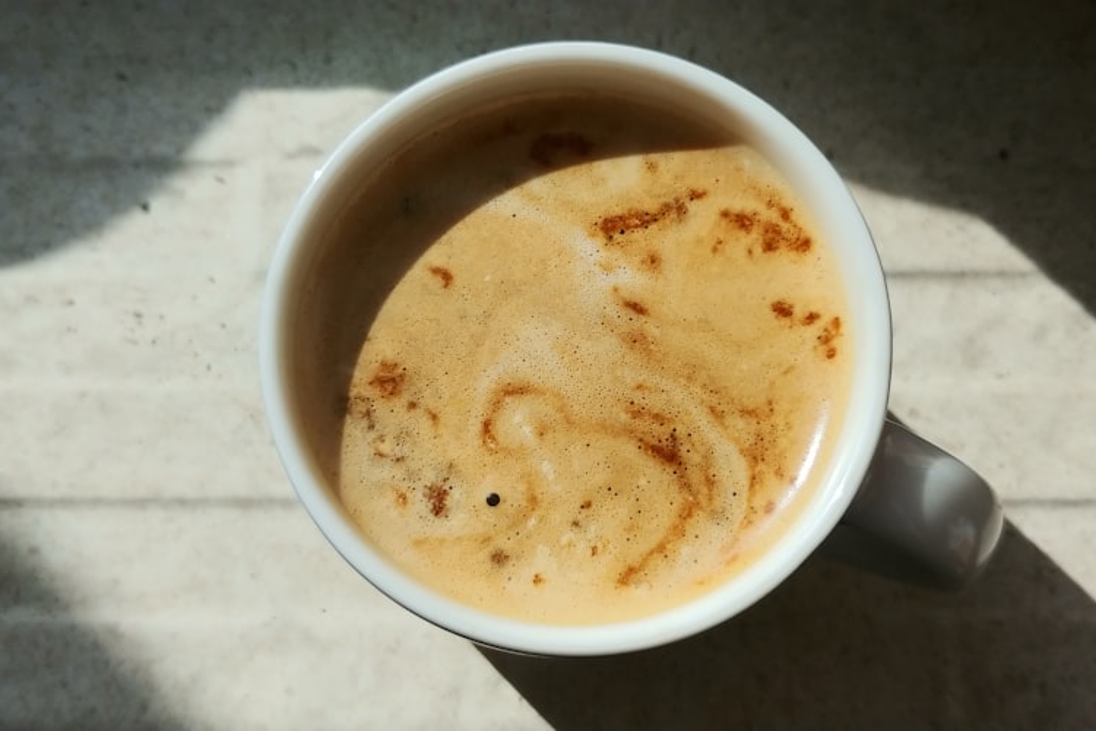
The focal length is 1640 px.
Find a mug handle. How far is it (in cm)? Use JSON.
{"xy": [918, 515], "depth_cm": 23.0}
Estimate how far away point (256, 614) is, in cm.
27.8
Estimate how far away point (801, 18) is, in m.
0.299
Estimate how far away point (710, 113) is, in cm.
23.5
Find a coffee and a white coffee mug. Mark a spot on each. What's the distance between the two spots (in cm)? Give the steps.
Coffee: at (573, 358), depth ≈ 23.2 cm
White coffee mug: at (862, 464), depth ≈ 22.4 cm
Offset in the image plane ≈ 4.2 cm
Depth offset = 23.2 − 22.4 = 0.8 cm
Straight-line distance = √(offset in the image plane² + depth offset²) = √(4.2² + 0.8²) = 4.3 cm
